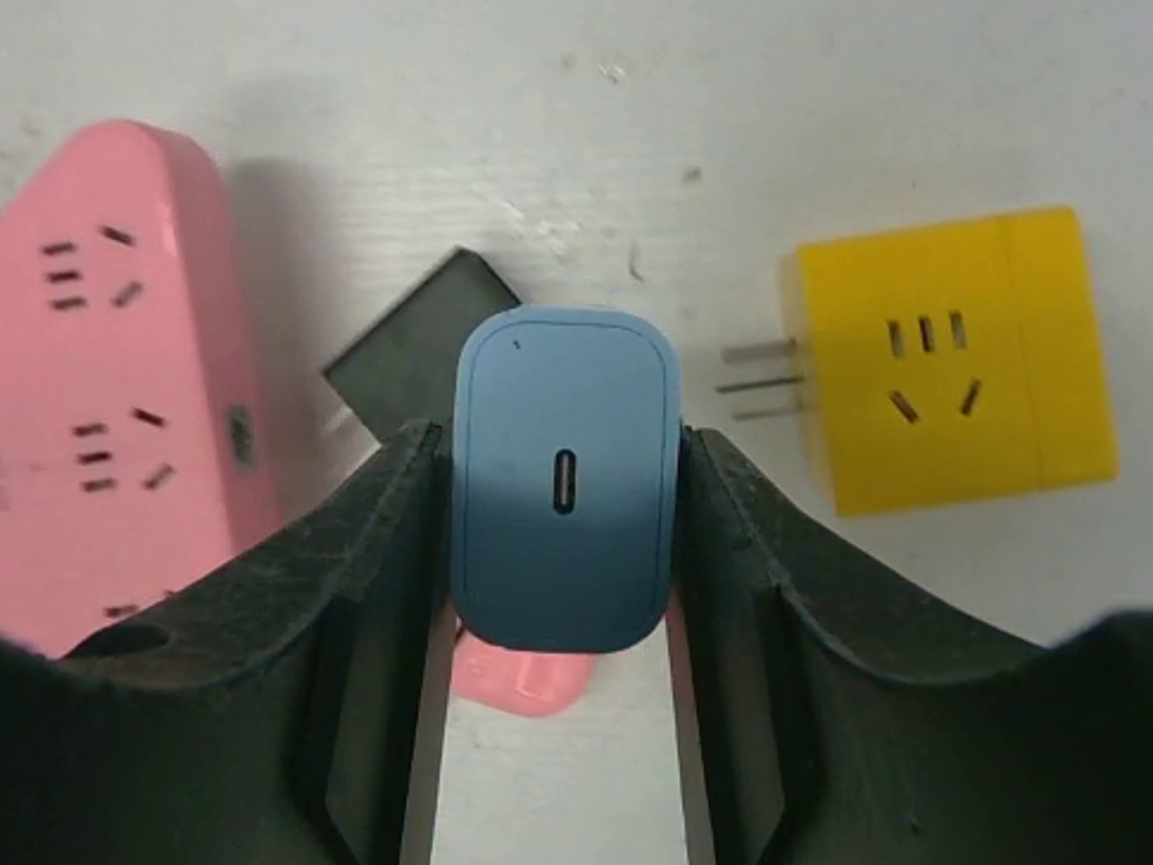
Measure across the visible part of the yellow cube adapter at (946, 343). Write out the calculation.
Actual span ≈ 5.7 cm
Edges: (929, 225), (969, 498)
Span in the image = √((969 − 929)² + (498 − 225)²) = 276 px
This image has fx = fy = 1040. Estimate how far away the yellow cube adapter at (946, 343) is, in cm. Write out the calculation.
Depth = focal length × actual span / span in the image = 1040 × 5.7 / 276 = 21.5 cm
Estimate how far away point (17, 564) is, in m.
0.234
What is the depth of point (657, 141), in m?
0.280
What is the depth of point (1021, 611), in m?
0.270
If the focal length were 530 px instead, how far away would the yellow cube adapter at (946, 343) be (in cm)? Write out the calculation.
Depth = focal length × actual span / span in the image = 530 × 5.7 / 276 = 10.9 cm
